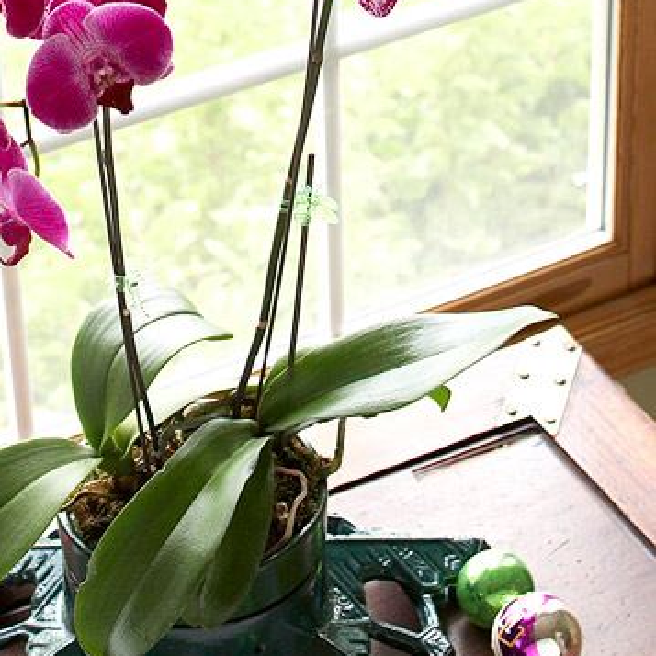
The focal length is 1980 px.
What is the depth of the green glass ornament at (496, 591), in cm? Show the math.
Endpoints: (462, 614), (523, 560)
Actual span ~ 5.0 cm
Apparent span = sqrt((523 - 462)**2 + (614 - 560)**2) = 81 px
Depth = focal length * actual span / apparent span = 1980 * 5.0 / 81 = 122.2 cm
